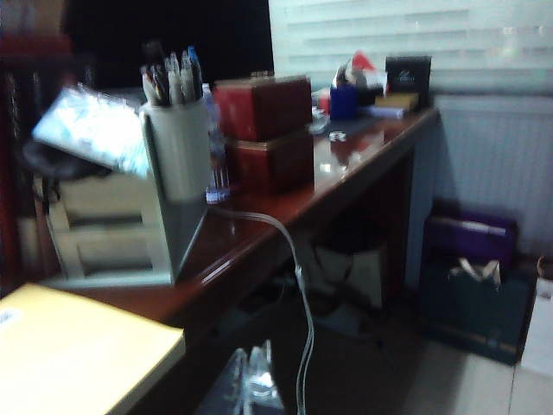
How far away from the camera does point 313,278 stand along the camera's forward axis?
142.0 cm

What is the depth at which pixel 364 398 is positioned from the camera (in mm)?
1075

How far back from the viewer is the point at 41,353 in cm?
32.7

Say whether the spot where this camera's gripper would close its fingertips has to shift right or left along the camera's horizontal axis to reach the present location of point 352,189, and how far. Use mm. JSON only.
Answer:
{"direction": "right", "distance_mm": 139}

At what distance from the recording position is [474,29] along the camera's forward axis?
48.08 inches

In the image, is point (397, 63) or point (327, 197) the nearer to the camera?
point (327, 197)

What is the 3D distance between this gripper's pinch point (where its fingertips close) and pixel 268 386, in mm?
13

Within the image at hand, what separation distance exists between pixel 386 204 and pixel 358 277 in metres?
0.27

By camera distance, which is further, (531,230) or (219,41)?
(531,230)

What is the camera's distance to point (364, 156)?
817 mm

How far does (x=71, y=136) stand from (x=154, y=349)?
0.19 meters

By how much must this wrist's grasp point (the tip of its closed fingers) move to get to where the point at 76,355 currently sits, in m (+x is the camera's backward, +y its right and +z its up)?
(-0.226, -0.158, -0.085)

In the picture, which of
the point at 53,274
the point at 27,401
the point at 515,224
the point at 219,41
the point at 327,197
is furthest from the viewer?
the point at 515,224

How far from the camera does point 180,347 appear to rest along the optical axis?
0.33 metres

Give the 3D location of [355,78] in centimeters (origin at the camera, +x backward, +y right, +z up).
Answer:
(-128.5, 24.2, 41.7)

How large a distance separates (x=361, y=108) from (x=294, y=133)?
0.64 meters

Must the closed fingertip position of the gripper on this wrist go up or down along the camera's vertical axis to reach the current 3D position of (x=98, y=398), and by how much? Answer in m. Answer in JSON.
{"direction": "down", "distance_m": 0.099}

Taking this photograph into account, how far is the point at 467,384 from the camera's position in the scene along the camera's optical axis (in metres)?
1.09

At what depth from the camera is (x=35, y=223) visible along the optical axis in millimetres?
413

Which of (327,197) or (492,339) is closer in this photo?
(327,197)

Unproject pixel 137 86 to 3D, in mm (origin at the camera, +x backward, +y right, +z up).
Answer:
(-808, -294, 244)

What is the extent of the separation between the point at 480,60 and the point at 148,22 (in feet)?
3.27

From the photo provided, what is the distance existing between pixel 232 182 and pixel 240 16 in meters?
0.56

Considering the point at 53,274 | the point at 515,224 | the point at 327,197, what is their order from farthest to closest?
the point at 515,224 > the point at 327,197 > the point at 53,274

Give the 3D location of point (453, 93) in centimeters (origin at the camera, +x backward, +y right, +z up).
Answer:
(-130.1, 56.6, 37.0)

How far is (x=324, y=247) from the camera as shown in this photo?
135.5cm

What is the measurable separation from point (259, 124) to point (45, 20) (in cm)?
30.3
